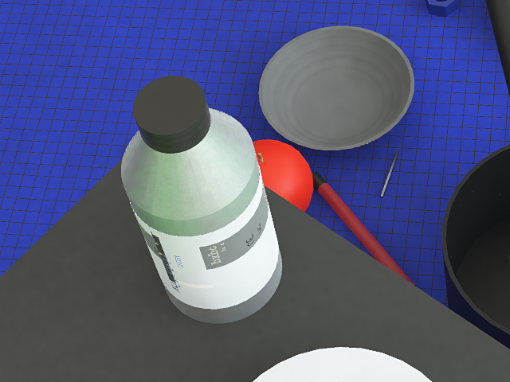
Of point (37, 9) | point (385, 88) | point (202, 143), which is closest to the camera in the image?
point (202, 143)

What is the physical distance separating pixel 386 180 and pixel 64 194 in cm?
26.3

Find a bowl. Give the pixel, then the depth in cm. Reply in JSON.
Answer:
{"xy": [336, 87], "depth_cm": 111.6}

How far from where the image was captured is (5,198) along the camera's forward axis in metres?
1.107

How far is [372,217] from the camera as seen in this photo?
3.437 feet

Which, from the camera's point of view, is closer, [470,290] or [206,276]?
[206,276]

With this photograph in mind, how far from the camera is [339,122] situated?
1097mm

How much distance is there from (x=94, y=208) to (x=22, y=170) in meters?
0.449

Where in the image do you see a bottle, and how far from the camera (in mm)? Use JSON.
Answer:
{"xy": [201, 203], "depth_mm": 559}

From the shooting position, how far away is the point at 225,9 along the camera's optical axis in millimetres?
1186

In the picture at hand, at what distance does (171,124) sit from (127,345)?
14.6 centimetres

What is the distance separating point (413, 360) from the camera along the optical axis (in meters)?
0.616

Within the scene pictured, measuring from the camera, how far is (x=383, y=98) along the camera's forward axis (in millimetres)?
1102

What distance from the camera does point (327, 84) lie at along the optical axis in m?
1.119

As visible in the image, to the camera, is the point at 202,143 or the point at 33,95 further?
the point at 33,95

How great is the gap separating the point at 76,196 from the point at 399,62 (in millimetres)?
286

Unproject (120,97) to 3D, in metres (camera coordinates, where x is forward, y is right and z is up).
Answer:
(1.148, -0.115, 0.080)

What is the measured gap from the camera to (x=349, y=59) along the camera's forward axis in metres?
1.124

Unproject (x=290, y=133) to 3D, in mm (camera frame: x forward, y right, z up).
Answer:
(1082, 29, 47)
